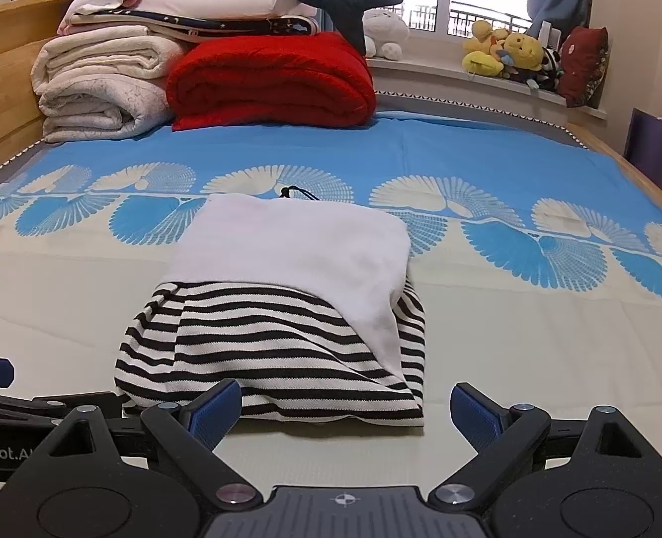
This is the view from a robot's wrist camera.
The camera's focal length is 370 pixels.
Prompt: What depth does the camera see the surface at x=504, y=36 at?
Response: 46.6 inches

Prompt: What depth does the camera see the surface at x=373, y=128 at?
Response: 37.3 inches

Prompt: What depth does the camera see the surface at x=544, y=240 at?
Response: 20.8 inches

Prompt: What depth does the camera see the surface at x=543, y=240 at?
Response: 20.8 inches

